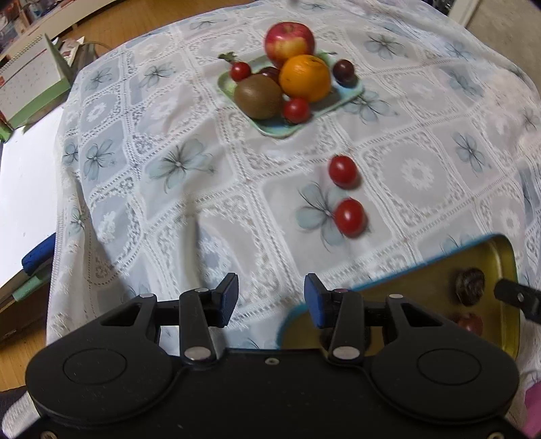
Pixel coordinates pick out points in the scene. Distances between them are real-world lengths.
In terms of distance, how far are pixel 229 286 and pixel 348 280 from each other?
0.144 meters

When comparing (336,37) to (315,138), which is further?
(336,37)

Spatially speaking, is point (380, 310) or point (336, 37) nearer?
point (380, 310)

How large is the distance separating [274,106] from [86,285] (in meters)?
0.312

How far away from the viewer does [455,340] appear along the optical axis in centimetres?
5.6

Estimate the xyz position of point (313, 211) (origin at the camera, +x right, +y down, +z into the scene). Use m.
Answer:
(0.040, -0.010, 0.253)

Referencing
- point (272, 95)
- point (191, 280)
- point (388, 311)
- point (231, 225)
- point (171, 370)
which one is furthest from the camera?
point (272, 95)

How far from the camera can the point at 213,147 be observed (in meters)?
0.281

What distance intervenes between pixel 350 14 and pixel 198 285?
2.038 feet

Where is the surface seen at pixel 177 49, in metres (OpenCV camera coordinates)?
(-0.187, -0.331, 0.377)

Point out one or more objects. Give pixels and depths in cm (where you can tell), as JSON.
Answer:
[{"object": "dark plum", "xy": [344, 70], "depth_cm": 30.9}, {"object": "apple", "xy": [289, 40], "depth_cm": 27.4}, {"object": "gold tray", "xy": [426, 294], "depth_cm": 22.4}, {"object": "lace tablecloth", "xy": [162, 189]}, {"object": "pale green tray", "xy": [348, 98], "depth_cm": 31.5}]

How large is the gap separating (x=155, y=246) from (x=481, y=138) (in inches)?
19.95

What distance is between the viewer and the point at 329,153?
11.37 inches

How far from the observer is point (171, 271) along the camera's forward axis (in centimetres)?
22.0

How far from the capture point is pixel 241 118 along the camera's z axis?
0.999ft

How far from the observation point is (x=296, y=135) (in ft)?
0.967

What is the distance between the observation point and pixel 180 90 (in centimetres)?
31.2

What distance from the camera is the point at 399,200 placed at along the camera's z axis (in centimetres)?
26.1
